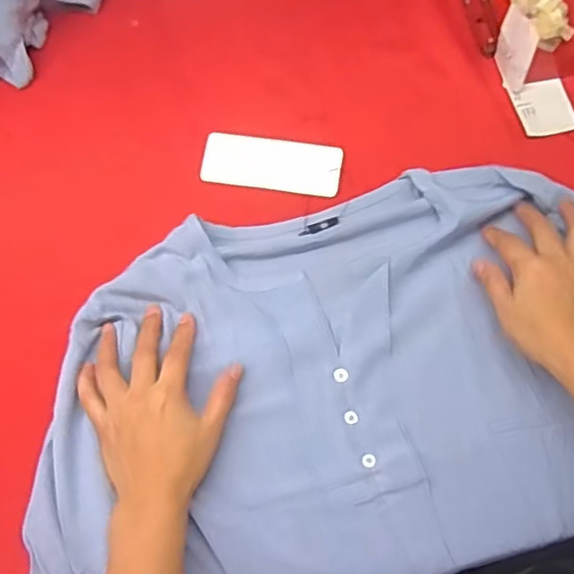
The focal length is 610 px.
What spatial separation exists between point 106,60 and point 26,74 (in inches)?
2.82

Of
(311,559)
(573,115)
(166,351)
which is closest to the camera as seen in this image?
(311,559)

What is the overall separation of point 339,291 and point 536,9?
28.5cm

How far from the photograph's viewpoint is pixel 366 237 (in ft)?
1.700

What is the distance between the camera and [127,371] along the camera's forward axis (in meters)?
0.481

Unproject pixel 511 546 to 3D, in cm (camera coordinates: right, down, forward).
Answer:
(17.5, 20.2, 43.7)

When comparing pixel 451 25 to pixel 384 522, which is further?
pixel 451 25

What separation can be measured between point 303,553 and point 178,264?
0.252 m

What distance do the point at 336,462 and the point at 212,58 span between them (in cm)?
38.8

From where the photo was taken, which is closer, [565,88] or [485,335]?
[485,335]

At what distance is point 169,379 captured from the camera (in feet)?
1.515

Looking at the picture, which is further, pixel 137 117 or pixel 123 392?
pixel 137 117

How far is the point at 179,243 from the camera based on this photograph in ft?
1.702

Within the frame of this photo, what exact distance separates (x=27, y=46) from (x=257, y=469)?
1.433 feet

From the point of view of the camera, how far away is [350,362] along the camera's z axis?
0.488 m

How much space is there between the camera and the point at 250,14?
2.023 ft

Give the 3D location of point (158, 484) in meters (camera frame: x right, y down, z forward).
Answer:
(-0.090, 0.140, 0.423)

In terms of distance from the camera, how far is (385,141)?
22.01 inches

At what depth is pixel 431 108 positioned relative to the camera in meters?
0.570

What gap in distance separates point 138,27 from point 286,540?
48.2 cm

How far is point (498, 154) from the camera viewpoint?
0.552 m

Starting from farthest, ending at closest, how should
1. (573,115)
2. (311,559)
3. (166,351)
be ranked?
(573,115) → (166,351) → (311,559)

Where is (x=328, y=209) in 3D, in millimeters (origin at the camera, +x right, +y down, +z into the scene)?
(38, -64, 539)
